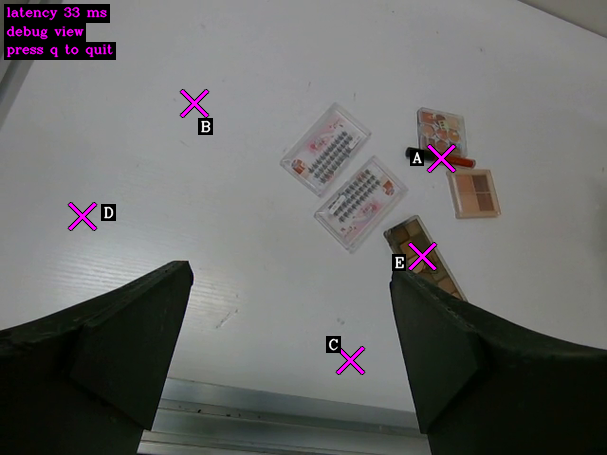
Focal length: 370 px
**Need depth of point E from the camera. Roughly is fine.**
~459 millimetres

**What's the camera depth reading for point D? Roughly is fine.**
~374 millimetres

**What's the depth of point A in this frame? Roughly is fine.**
~504 millimetres

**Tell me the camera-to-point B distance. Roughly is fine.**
~438 millimetres

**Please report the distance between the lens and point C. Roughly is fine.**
~407 millimetres

